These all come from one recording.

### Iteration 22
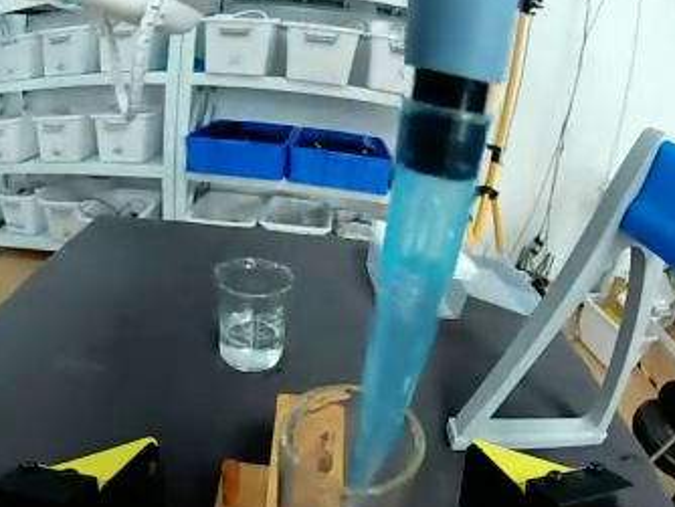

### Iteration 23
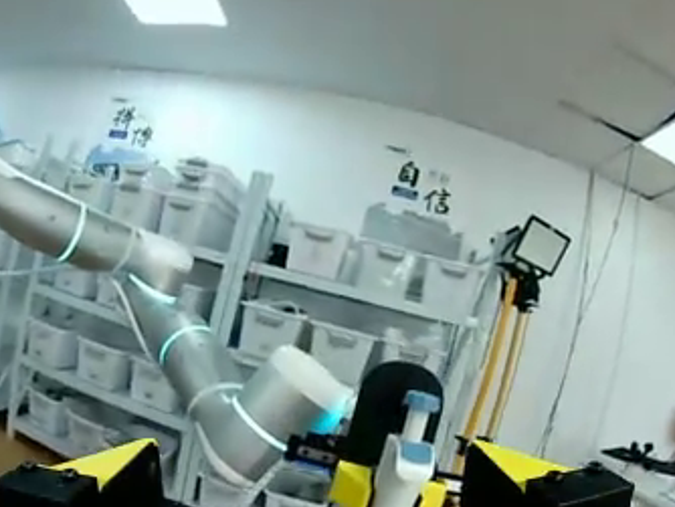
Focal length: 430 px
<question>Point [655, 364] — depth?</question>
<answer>2.395 m</answer>
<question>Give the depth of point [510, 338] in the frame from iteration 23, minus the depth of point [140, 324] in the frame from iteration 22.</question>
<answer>1.944 m</answer>
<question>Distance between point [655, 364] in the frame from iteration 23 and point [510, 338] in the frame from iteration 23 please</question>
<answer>1.341 m</answer>
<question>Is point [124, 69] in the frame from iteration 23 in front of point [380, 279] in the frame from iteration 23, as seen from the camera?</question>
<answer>nope</answer>
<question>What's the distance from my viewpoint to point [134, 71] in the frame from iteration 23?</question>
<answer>2.730 m</answer>
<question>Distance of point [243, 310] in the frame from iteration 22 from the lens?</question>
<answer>0.330 m</answer>
